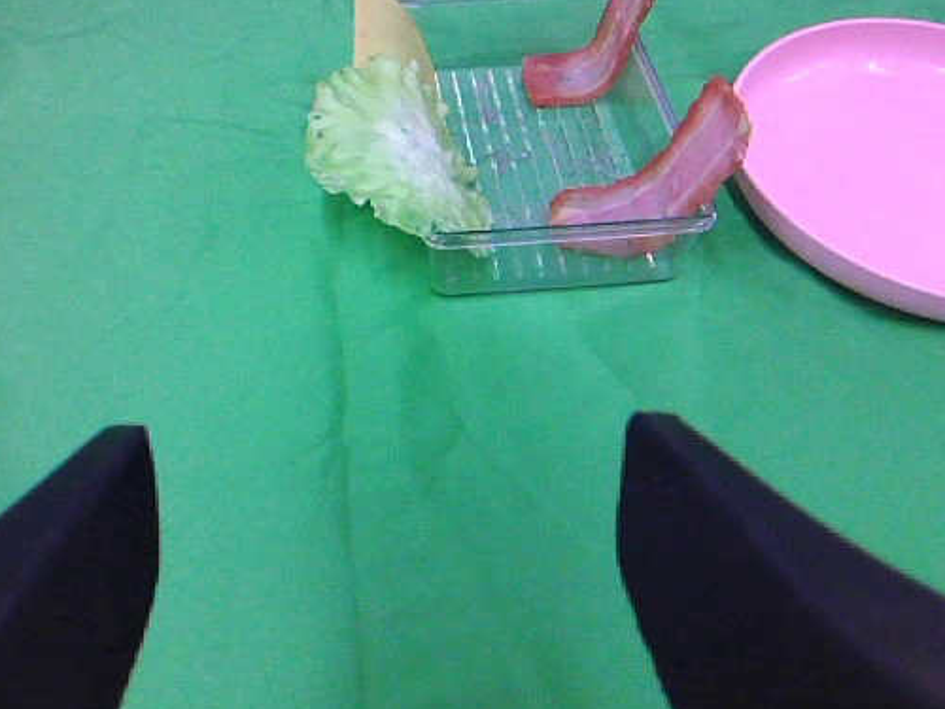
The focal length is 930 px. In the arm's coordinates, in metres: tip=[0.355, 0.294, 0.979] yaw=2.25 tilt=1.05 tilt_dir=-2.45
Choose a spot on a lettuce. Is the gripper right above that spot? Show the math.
Lettuce: pixel (378, 146)
Where the gripper would land: below the image
Gap right in the image ≈ 0.002 m
Gap up in the image ≈ 0.257 m
Image right, in the arm's axes = (cos(yaw), sin(yaw)) = (cos(2.25), sin(2.25)) = (-0.628, 0.778)
Image up, in the arm's axes = (-sin(yaw), cos(yaw)) = (-0.778, -0.628)
Move = gap right × image right + gap up × image up = 0.002 × (-0.628, 0.778) + 0.257 × (-0.778, -0.628) = (-0.201, -0.160) m
Goal = tip + move = (0.355, 0.294) + (-0.201, -0.160) = (0.154, 0.134) m
Length of the move = √((-0.201)² + (-0.160)²) = 0.257 m
Lined up (within 0.02 m)? 0.257 ≥ 0.02, so no
